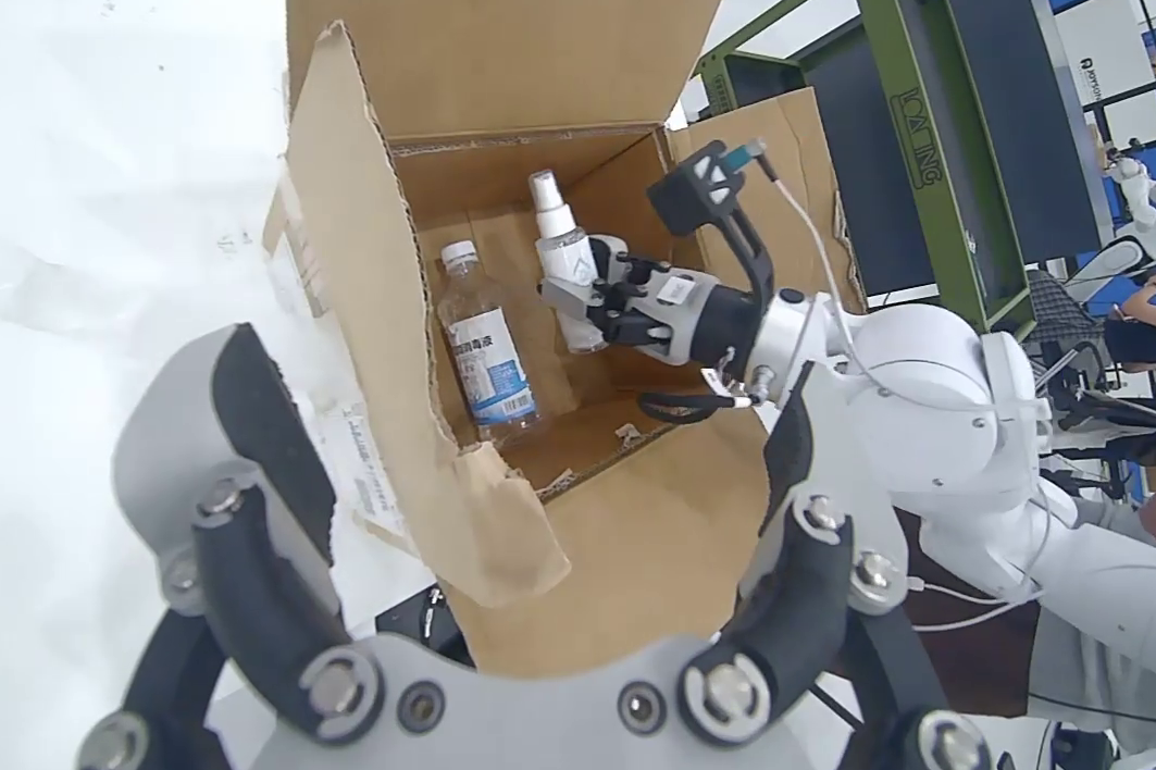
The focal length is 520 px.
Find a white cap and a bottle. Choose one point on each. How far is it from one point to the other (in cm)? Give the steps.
White cap: at (462, 250), depth ≈ 45.1 cm
Bottle: at (496, 385), depth ≈ 44.1 cm
Difference in the image plane ≈ 11.9 cm
Depth difference = 45.1 - 44.1 = 1.0 cm
Distance = √(difference in the image plane² + depth difference²) = √(11.9² + 1.0²) = 11.9 cm
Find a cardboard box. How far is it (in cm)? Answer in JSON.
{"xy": [510, 47], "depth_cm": 29.4}
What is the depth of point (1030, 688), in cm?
67.0
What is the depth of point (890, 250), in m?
1.22
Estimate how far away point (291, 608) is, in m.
0.07
